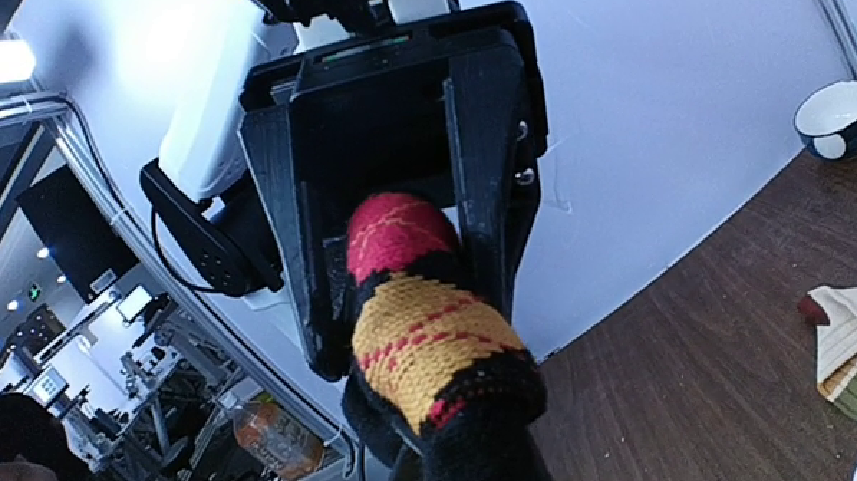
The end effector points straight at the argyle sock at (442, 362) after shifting 0.005 meters to the left and 0.031 meters up.
